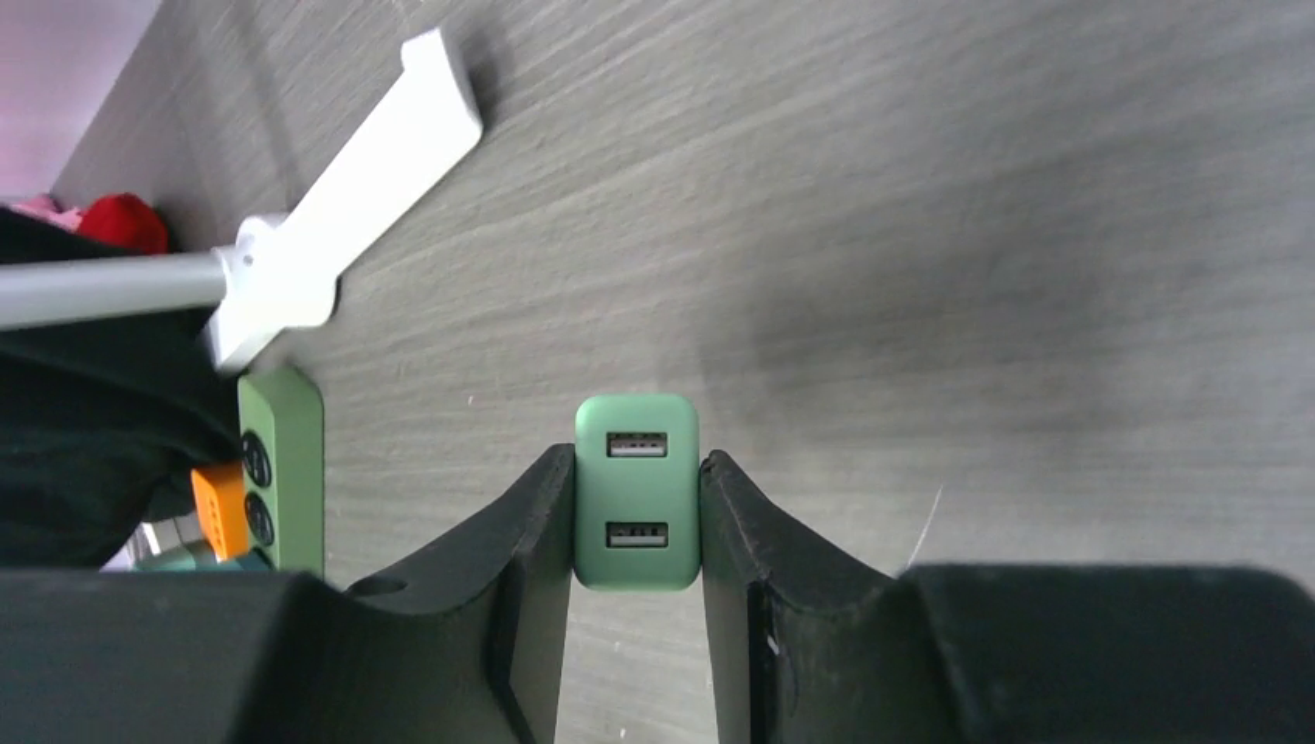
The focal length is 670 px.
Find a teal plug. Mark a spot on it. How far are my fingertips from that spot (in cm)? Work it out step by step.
Where the fingertips would meet: at (635, 461), depth: about 14.9 cm
Teal plug: at (636, 430), depth: about 13.4 cm
Ahead = object depth - fingertip depth = 13.4 - 14.9 = -1.5 cm
Right of the fingertips: about 0.0 cm
Down from the fingertips: about -0.8 cm
Total distance = sqrt(ahead^2 + right^2 + down^2) = sqrt((-1.5)^2 + 0.0^2 + (-0.8)^2) = 1.7 cm
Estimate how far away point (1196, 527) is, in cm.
13.6
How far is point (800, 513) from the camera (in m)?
0.195
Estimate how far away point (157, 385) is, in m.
0.388
